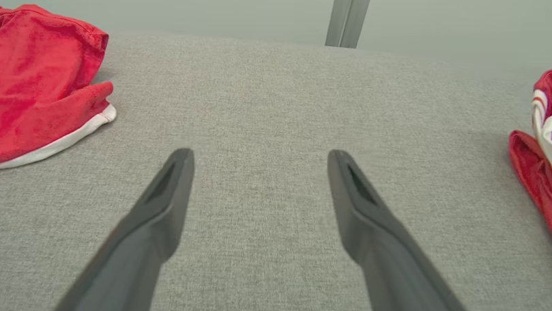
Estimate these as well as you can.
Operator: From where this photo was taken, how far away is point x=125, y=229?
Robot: 2.8 inches.
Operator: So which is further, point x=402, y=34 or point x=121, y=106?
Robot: Point x=402, y=34.
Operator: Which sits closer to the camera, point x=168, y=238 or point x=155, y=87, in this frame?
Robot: Point x=168, y=238.
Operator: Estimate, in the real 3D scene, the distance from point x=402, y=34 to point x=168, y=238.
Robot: 32.0 inches.
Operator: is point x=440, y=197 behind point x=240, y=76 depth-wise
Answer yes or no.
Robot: No.
